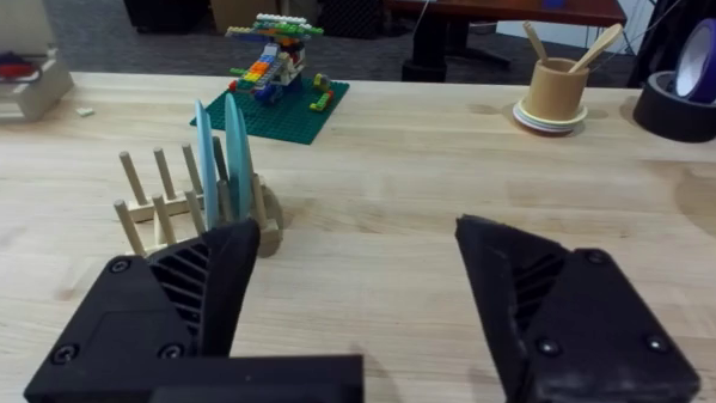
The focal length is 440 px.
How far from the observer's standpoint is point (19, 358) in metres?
0.308

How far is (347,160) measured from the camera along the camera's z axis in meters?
0.487

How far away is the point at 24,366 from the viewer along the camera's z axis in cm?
30.3

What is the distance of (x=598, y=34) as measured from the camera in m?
2.714

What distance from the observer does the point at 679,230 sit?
40.6cm

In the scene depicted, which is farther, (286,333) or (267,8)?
(267,8)

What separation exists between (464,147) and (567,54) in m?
2.655

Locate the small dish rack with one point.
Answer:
[159, 213]

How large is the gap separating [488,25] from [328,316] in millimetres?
3049

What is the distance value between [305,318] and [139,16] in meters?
3.438

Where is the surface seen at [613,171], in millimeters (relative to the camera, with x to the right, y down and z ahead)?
(276, -32, 473)

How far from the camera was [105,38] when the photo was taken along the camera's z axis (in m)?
3.085

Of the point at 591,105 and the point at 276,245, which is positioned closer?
the point at 276,245

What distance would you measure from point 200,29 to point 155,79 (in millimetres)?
2932

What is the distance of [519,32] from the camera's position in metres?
2.937

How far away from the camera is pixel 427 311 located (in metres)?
0.338

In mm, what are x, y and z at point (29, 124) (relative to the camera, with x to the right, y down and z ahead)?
(-412, -96, 543)

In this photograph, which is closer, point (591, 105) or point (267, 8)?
point (591, 105)
